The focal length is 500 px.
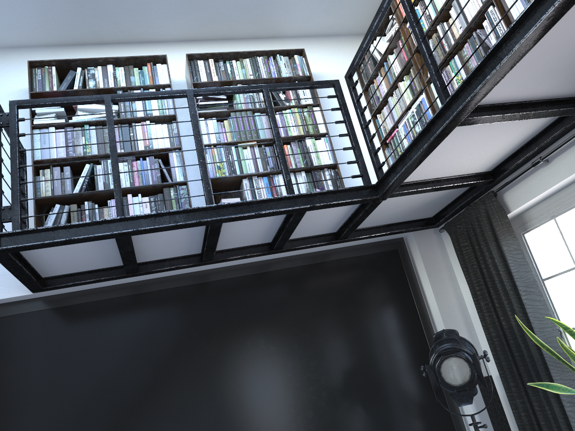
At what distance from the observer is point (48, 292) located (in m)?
3.44

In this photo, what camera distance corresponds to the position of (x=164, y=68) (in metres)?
4.04

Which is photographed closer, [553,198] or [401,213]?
[553,198]

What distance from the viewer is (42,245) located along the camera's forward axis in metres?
2.64

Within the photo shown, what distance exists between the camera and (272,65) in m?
4.27

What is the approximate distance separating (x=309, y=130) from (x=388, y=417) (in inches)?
89.4

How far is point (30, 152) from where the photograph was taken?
3.78m

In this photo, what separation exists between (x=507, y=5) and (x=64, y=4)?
316 cm

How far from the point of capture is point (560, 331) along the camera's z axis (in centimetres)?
326

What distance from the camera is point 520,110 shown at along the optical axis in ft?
8.31

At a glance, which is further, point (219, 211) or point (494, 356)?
point (494, 356)

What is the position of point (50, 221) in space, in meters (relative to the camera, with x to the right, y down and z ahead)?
(-1.60, 0.17, 3.35)

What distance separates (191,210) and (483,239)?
2.07 m

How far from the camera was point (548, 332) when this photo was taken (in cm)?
310

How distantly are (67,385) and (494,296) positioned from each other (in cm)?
297

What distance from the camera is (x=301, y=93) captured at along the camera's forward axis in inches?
166

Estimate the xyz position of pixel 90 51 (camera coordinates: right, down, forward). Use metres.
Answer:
(-1.69, -1.24, 4.26)

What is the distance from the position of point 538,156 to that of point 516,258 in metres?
0.68

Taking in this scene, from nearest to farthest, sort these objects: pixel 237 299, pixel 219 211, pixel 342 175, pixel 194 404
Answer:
1. pixel 219 211
2. pixel 194 404
3. pixel 237 299
4. pixel 342 175

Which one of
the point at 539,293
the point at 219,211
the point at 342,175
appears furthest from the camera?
the point at 342,175

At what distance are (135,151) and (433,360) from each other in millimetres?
2473

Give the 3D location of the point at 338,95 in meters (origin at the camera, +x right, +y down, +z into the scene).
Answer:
(0.36, -0.69, 3.45)

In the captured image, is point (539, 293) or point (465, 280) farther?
point (465, 280)
